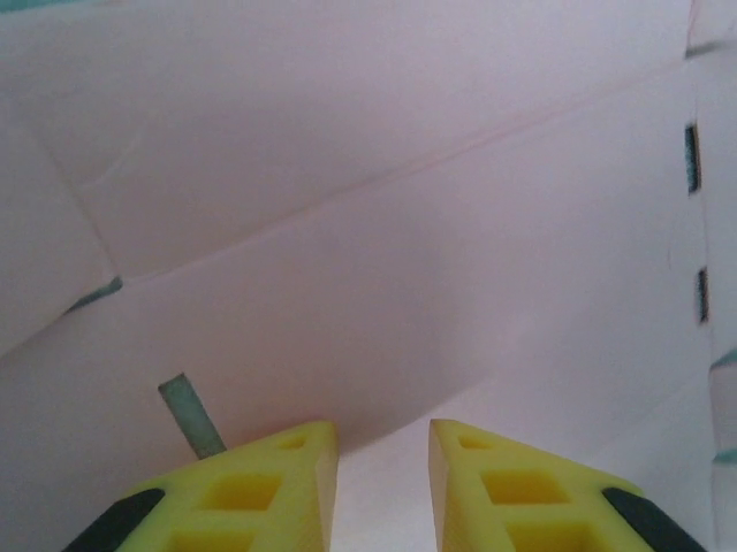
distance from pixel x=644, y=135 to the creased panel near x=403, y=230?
0.078 m
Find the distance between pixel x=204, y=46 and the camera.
0.073 m
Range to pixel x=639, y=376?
0.140 m
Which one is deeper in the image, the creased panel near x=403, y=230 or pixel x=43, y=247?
the creased panel near x=403, y=230
